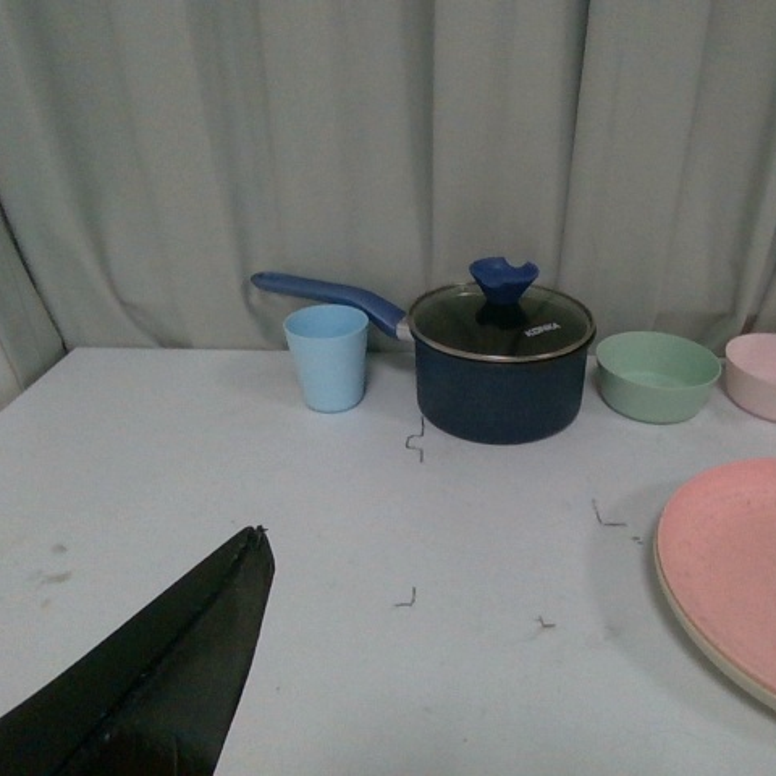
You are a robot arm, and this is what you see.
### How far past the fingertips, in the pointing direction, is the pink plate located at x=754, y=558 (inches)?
9.9

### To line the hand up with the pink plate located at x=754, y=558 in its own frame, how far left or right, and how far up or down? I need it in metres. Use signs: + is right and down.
+0.193, +0.248

